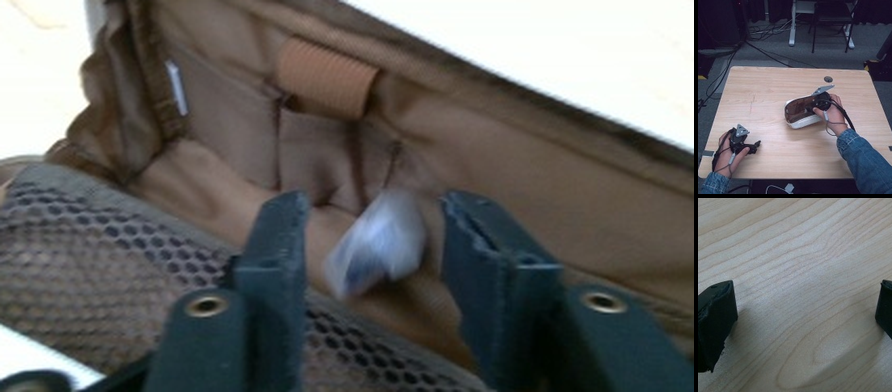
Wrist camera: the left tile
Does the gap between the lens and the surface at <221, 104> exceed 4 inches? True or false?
true
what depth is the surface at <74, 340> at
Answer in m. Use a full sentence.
The camera is separated from the surface at <74, 340> by 0.105 meters.
